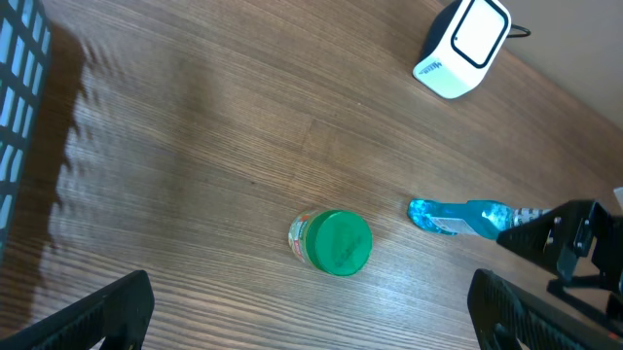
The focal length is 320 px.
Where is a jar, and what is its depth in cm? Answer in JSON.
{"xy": [329, 236], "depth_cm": 31.0}
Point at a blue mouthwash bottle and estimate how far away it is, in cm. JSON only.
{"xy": [483, 218], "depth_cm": 33.1}
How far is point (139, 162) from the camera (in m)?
0.327
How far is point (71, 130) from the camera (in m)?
0.306
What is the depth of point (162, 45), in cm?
34.5
